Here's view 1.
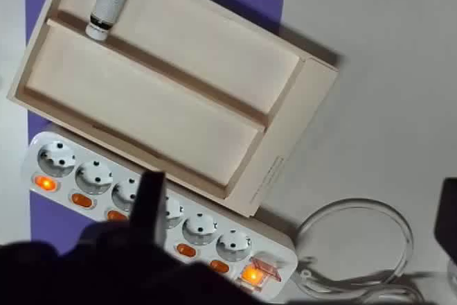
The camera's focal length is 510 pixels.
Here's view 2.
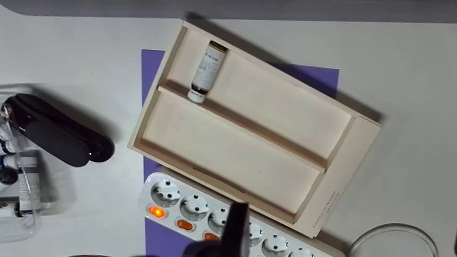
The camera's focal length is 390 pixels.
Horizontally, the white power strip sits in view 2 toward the right.
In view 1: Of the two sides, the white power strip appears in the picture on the left.
